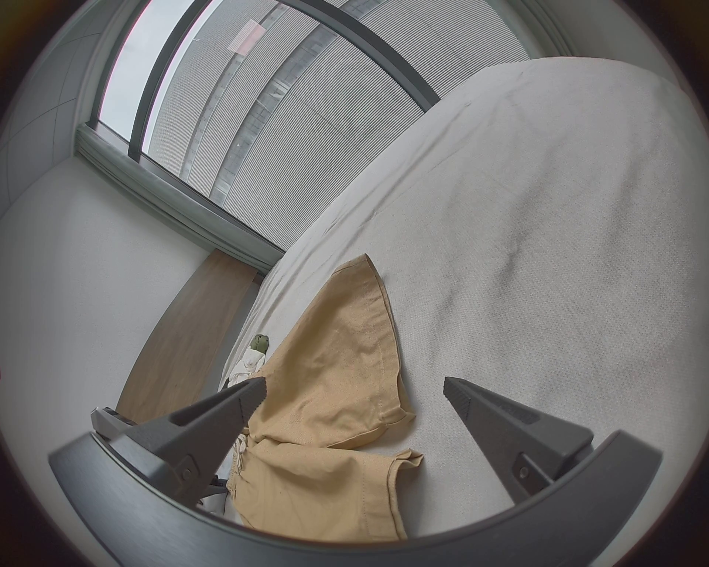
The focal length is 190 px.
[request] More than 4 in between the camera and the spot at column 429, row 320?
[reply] Yes
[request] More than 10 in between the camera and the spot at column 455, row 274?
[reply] No
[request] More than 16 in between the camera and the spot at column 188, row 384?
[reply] Yes
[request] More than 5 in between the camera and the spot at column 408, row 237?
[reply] Yes
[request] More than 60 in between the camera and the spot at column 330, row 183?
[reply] No
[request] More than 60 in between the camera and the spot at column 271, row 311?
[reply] No
